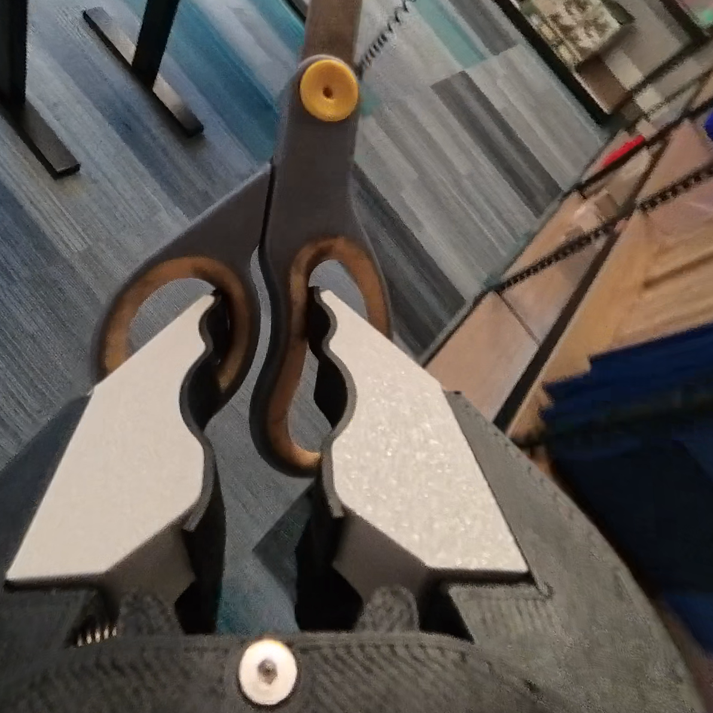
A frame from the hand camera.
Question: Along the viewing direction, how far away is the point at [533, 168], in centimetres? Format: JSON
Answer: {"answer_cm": 293.0}

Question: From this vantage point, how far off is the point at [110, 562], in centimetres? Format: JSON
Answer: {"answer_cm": 6.1}

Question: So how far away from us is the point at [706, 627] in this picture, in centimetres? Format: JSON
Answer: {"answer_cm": 97.2}

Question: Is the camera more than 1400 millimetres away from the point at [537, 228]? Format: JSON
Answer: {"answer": true}

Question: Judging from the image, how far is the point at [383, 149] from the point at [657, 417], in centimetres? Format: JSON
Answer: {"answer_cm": 180.4}

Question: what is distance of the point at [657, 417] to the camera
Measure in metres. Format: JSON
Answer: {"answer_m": 0.723}

